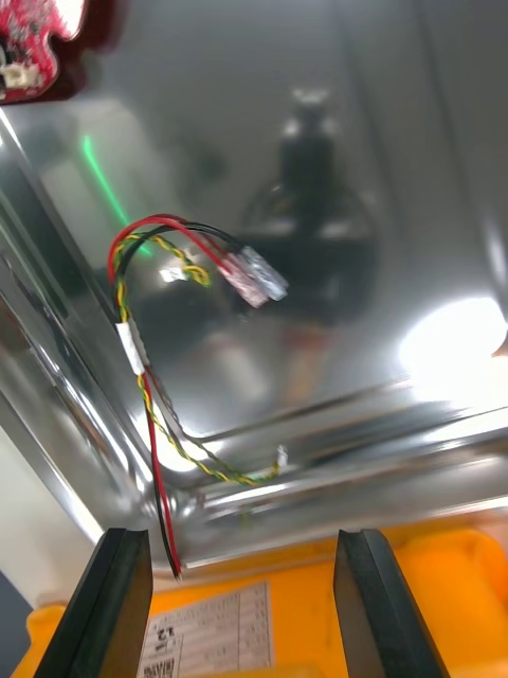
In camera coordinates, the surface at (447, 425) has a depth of 177 mm.
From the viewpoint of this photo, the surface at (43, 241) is 168 mm away.
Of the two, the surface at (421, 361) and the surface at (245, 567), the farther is the surface at (245, 567).
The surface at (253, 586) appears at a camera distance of 224 mm.
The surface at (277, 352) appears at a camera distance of 174 mm.
